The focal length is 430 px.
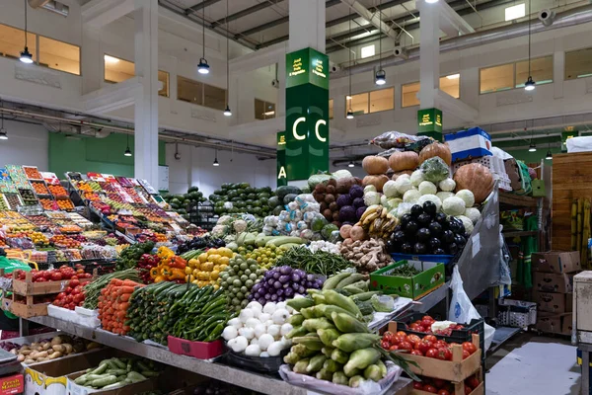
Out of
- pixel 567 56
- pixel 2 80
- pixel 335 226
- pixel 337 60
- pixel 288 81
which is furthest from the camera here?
pixel 337 60

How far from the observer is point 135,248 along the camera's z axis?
4.59 m

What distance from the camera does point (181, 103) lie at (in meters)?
16.7

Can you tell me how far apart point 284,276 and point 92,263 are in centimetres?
335

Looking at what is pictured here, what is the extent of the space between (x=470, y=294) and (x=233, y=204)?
6.91m

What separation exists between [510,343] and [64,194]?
8681mm

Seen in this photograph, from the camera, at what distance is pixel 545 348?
574 cm

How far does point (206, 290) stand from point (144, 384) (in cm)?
94

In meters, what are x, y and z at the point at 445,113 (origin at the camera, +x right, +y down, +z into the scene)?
(5.15, -2.91, 14.81)

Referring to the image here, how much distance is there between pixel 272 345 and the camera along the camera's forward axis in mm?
2402

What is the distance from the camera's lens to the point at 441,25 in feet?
45.8

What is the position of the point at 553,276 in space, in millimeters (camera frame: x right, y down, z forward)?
(3716, 1148, 6215)

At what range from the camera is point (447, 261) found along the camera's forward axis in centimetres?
388

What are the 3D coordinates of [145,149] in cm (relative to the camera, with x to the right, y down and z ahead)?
(-431, -137, 1232)

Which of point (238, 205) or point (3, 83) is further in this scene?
point (3, 83)

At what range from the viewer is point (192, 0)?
15.2 metres

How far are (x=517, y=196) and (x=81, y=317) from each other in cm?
552

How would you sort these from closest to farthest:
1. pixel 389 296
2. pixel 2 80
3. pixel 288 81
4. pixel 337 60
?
pixel 389 296 < pixel 288 81 < pixel 2 80 < pixel 337 60

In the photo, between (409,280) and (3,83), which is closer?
(409,280)

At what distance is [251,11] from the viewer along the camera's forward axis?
627 inches

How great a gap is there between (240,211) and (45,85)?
27.0 ft

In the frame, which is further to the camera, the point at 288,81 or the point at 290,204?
the point at 288,81

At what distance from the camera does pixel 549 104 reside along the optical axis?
14805mm
